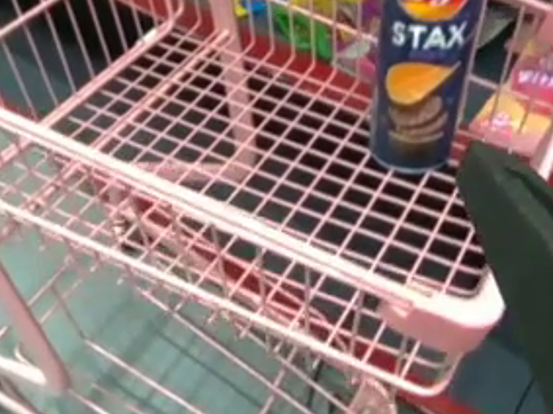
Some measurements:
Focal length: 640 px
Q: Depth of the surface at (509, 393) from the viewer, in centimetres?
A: 98.1
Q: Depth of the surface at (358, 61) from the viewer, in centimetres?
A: 75.6
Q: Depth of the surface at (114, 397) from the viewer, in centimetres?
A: 94.9
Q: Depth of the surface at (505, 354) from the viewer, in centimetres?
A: 101.6
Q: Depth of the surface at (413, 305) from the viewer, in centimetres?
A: 30.4
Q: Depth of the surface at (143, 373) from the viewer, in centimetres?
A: 99.2
